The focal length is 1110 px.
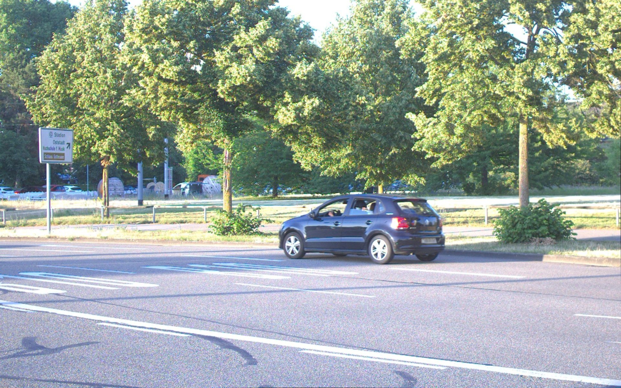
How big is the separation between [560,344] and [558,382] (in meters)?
2.21

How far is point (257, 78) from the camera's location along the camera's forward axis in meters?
31.1

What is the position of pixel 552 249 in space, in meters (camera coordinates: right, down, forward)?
(5.54, 1.34, 25.20)

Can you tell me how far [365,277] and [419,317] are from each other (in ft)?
19.9

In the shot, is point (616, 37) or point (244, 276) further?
point (616, 37)

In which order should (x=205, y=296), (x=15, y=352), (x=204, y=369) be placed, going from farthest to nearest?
1. (x=205, y=296)
2. (x=15, y=352)
3. (x=204, y=369)

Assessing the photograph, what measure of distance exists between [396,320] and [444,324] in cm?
63

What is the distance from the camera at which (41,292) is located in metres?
16.0

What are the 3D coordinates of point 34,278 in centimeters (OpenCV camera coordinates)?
(-457, 146, 1844)

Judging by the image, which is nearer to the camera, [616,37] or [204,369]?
[204,369]

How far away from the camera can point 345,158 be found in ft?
136

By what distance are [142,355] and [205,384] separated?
5.17 feet

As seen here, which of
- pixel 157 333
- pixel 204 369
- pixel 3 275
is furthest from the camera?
pixel 3 275

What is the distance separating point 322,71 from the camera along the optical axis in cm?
3222

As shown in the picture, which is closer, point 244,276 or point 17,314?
point 17,314

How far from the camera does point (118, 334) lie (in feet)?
37.6

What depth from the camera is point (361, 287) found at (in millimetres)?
17073

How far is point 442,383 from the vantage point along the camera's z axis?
8682mm

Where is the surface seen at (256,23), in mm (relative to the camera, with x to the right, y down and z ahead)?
(-1530, -4870, 32561)

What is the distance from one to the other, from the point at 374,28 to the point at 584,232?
1203 centimetres

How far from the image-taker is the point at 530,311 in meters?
13.9

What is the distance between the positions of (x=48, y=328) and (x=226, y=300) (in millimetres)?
3555

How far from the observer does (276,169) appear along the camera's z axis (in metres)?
78.3
